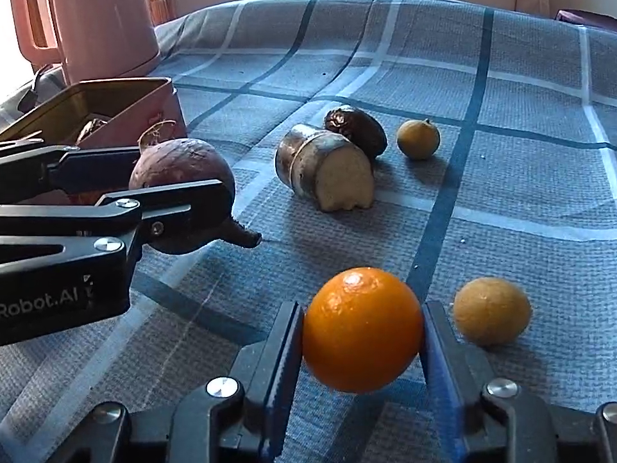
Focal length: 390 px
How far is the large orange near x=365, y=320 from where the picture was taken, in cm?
10.2 centimetres
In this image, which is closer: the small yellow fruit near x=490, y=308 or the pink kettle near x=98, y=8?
The small yellow fruit
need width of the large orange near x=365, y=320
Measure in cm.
3.3 centimetres
